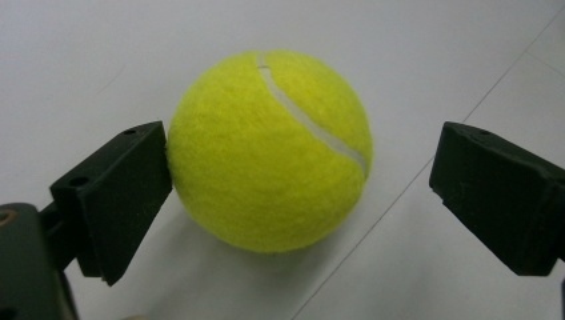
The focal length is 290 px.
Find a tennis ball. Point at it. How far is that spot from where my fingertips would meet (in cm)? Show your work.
Where the fingertips would meet: pixel (295, 147), depth ≈ 10.8 cm
Tennis ball: pixel (269, 151), depth ≈ 7.1 cm
Ahead = object depth − fingertip depth = 7.1 − 10.8 = -3.7 cm
Right of the fingertips ≈ -0.8 cm
Down from the fingertips ≈ 0.2 cm
Straight-line distance = √(ahead² + right² + down²) = √((-3.7)² + (-0.8)² + 0.2²) = 3.8 cm
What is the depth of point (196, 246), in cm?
11.4
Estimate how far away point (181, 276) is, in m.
0.11
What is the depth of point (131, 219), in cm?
7.1
